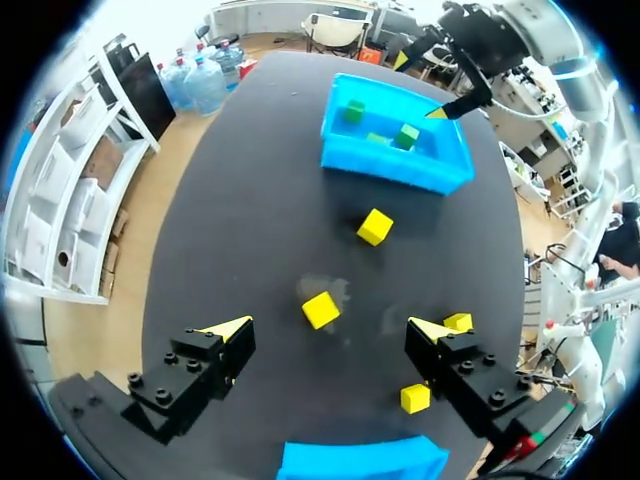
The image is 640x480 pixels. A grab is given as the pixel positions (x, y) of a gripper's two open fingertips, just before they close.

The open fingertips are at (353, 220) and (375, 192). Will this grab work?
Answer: No

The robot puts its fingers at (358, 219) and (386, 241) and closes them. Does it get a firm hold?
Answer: Yes

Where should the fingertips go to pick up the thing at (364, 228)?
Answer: [[355, 218], [388, 241]]

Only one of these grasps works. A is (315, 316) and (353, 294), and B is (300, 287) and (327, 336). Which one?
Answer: B

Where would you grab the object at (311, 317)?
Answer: [[299, 320], [338, 298]]

